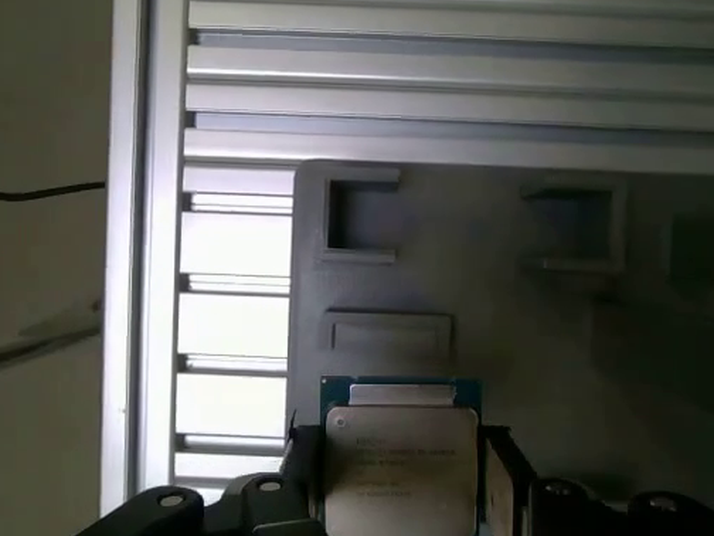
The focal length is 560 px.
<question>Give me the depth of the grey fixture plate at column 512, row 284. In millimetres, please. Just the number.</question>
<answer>265</answer>
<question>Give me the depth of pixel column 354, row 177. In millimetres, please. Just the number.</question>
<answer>230</answer>
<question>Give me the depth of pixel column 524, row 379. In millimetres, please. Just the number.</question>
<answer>266</answer>
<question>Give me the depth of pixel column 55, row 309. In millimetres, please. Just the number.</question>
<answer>1090</answer>
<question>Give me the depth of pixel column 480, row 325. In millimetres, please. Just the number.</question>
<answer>266</answer>
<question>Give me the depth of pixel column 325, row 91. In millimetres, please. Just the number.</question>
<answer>270</answer>
